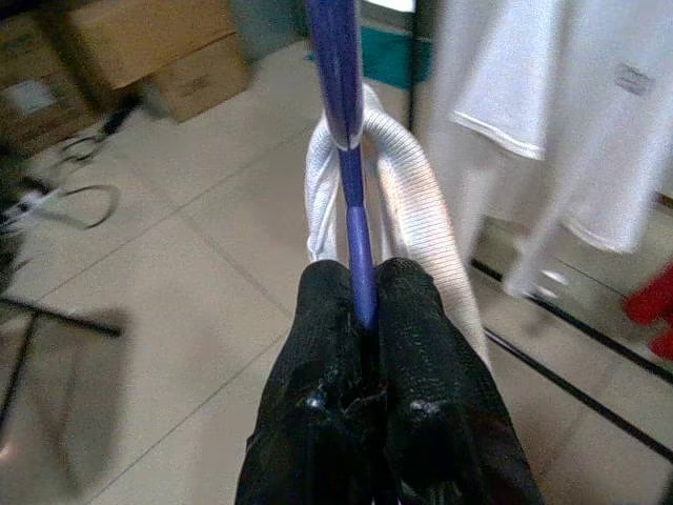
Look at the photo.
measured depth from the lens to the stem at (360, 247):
8.7 centimeters
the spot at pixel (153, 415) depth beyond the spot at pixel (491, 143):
36.9 centimeters
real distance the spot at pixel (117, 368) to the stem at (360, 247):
106.6 centimeters
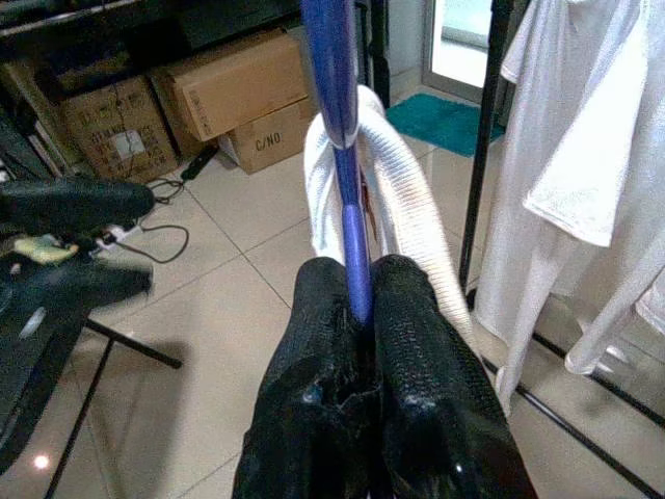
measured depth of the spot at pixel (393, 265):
8.7 centimeters
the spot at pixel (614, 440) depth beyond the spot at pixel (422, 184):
70.8 centimeters
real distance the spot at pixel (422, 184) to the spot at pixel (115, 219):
16.3 centimeters
